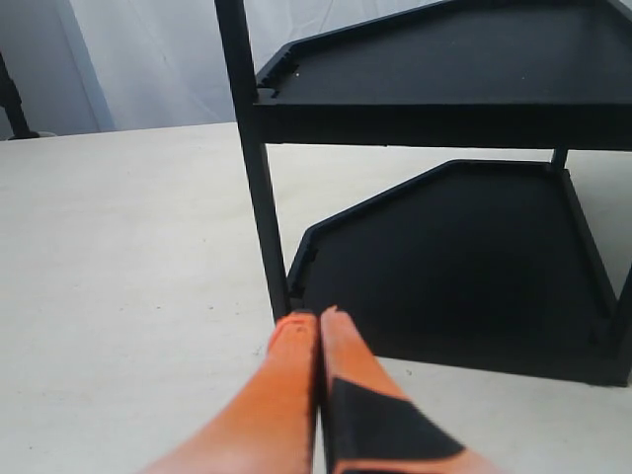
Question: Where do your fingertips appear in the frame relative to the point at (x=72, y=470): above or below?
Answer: Above.

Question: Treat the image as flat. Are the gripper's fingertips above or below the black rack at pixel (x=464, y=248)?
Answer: Below.

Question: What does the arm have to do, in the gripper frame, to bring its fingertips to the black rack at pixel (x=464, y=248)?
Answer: Right by 5.0 inches, then down by 4.0 inches, then forward by 11.0 inches.

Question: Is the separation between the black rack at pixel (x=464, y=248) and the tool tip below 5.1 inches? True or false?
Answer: False.

